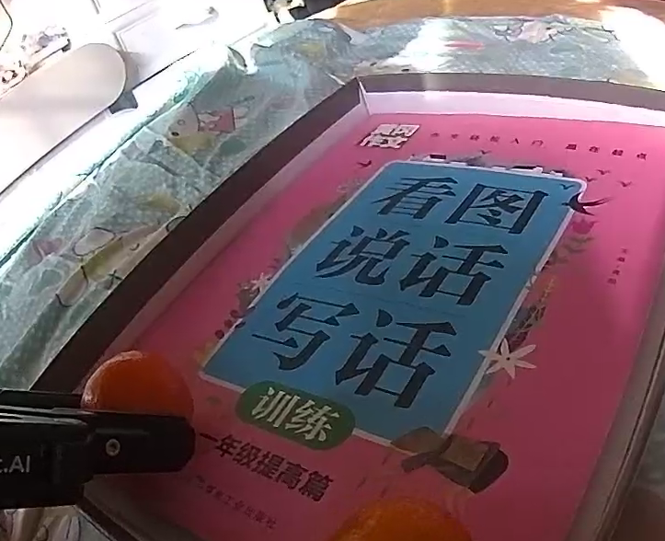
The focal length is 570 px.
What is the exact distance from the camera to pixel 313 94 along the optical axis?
425 mm

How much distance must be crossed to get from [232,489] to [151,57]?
139.3 cm

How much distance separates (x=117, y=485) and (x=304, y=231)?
0.15 m

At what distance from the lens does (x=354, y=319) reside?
22.5 cm

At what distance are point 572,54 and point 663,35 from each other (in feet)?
0.38

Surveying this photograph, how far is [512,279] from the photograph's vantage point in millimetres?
215

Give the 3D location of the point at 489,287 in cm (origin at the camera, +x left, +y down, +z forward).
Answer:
(-6.1, 0.5, 21.5)

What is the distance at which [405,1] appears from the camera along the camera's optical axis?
0.74 metres

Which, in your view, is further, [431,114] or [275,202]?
[431,114]

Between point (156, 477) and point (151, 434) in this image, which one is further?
point (156, 477)

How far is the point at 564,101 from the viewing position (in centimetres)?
29.7

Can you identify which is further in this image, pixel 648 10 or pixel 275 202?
pixel 648 10

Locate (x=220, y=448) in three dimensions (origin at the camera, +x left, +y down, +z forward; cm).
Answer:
(4.2, 6.3, 19.7)

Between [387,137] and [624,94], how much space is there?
0.14m

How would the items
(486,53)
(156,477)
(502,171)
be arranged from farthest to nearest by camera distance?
1. (486,53)
2. (502,171)
3. (156,477)

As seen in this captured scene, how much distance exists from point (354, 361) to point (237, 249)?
0.12 metres

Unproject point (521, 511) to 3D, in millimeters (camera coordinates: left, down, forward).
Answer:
(-53, 66, 142)

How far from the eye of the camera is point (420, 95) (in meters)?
0.35

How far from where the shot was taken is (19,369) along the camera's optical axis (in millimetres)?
289

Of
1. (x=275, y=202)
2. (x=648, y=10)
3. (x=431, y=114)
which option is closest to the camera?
(x=275, y=202)

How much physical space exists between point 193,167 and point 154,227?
73 mm

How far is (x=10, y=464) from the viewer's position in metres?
0.10

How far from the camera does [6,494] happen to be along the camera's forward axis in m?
0.09
